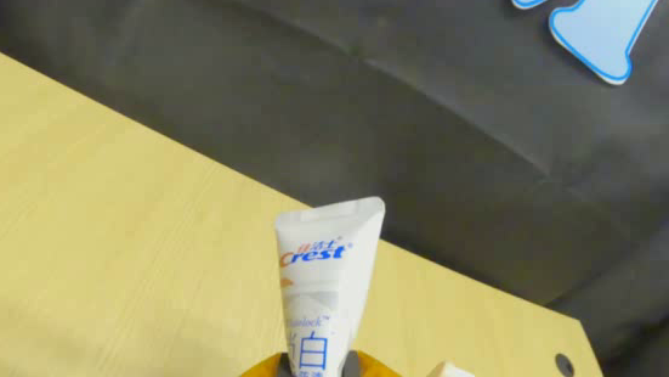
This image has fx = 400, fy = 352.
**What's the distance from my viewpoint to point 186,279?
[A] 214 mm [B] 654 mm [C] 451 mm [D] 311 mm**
[D] 311 mm

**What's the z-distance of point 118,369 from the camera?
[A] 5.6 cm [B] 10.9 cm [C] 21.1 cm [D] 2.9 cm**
[C] 21.1 cm

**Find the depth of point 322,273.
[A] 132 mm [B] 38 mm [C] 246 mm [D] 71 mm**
[A] 132 mm

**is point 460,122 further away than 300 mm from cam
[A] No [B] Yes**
[B] Yes

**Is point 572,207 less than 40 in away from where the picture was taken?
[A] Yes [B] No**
[A] Yes

